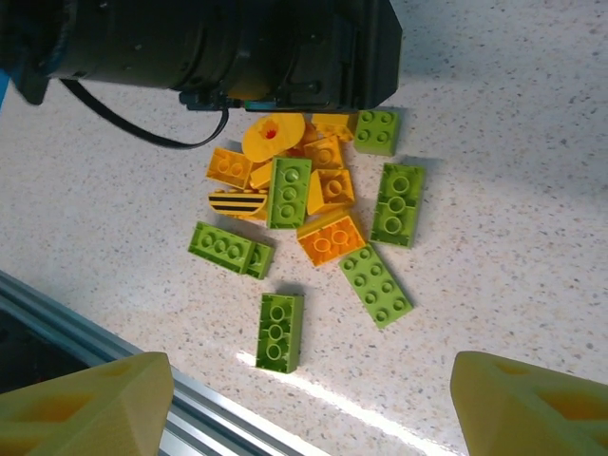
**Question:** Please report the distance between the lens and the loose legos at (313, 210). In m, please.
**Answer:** 0.314 meters

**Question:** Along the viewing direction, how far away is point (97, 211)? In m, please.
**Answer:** 0.445 meters

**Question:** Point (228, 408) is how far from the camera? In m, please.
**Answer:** 0.347 meters

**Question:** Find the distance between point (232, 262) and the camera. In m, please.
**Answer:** 0.340 meters

